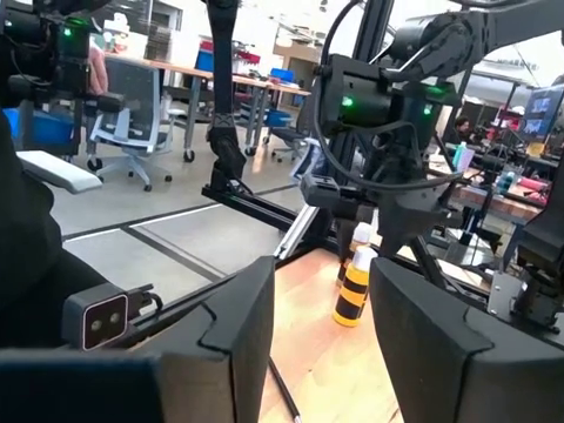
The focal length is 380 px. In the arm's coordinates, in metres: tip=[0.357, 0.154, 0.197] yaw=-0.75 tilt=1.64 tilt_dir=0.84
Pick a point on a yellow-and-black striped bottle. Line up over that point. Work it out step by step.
Yellow-and-black striped bottle: pixel (354, 286)
Going straight down, the gripper lands: below the image
Offset right in the image ≈ 0.100 m
Offset up in the image ≈ 0.316 m
Image right, in the arm's axes = (cos(yaw), sin(yaw)) = (cos(-0.75), sin(-0.75)) = (0.732, -0.682)
Image up, in the arm's axes = (-sin(yaw), cos(yaw)) = (0.682, 0.732)
Move = offset right × image right + offset up × image up = 0.100 × (0.732, -0.682) + 0.316 × (0.682, 0.732) = (0.289, 0.163) m
New position = tip + move = (0.357, 0.154) + (0.289, 0.163) = (0.646, 0.317) m
Distance to move = √(0.289² + 0.163²) = 0.332 m
Lined up before moving (within 0.02 m)? 0.332 ≥ 0.02, so no
